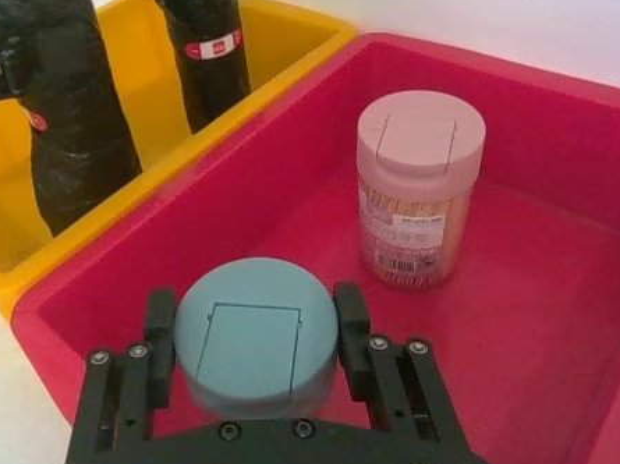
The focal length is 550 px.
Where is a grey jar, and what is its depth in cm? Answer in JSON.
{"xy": [257, 342], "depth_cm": 15.0}
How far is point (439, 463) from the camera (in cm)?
9.4
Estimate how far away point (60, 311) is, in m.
0.20
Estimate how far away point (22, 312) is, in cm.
19.1
